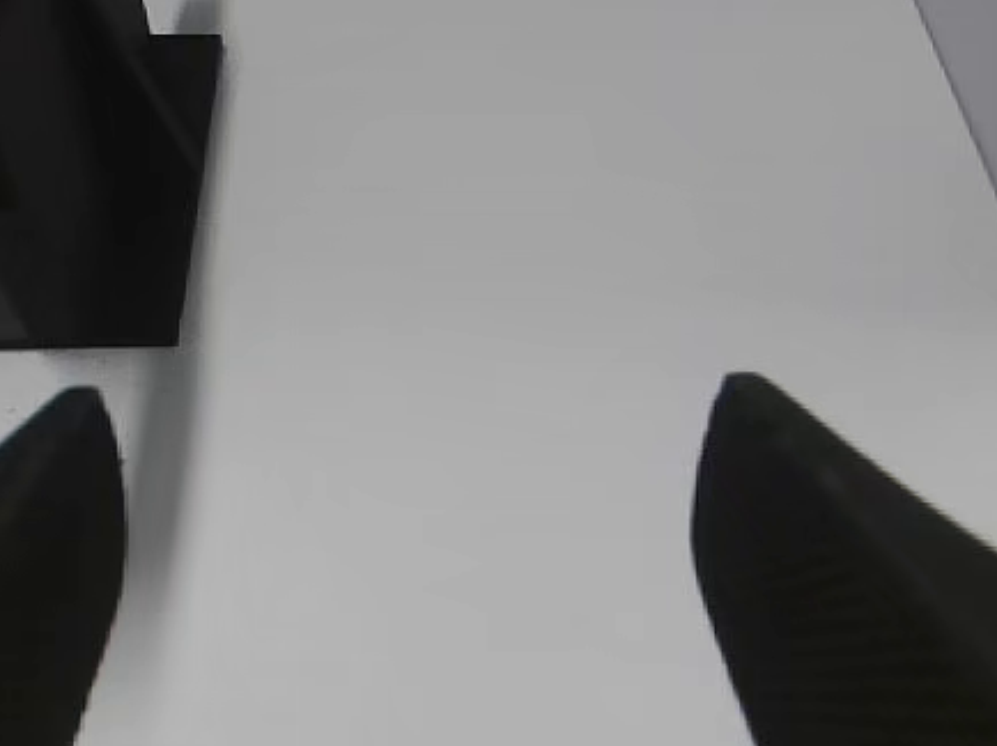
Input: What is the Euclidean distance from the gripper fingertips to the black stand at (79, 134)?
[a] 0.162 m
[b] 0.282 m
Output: b
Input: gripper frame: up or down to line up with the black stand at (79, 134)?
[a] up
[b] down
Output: b
